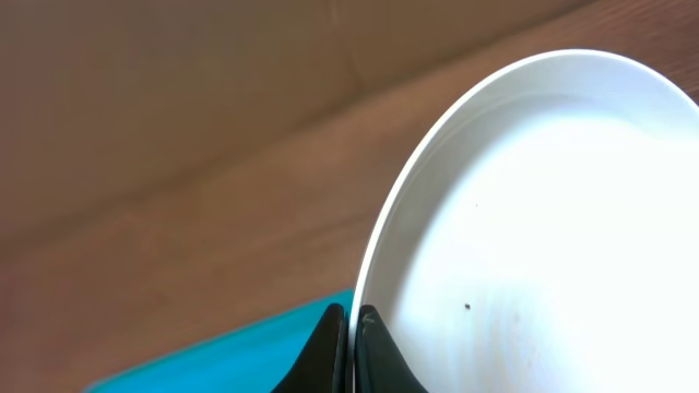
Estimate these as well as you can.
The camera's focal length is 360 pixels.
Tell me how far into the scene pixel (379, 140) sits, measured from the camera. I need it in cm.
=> approximately 41.4 cm
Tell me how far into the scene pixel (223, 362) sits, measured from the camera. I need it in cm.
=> approximately 33.8 cm
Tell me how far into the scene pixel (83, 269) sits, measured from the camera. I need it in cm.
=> approximately 47.0 cm
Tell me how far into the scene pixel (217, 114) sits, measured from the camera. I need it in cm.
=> approximately 43.8 cm
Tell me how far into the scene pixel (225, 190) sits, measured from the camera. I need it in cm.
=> approximately 45.5 cm
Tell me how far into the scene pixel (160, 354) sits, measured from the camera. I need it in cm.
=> approximately 36.7 cm
